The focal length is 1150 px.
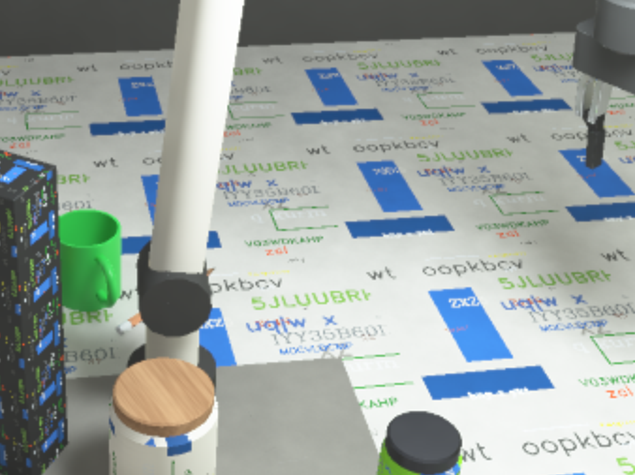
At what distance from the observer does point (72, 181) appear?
137.9cm

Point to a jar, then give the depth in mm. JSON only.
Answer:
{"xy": [162, 434], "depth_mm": 909}

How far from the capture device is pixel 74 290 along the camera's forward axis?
1.156 meters

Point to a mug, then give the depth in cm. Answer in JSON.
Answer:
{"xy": [91, 263], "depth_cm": 114.0}

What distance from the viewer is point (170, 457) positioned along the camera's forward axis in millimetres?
919

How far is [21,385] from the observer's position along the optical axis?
908 millimetres

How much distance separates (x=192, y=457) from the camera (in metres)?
0.930

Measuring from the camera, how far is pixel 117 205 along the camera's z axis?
1.342 metres

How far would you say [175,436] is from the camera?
0.915 metres
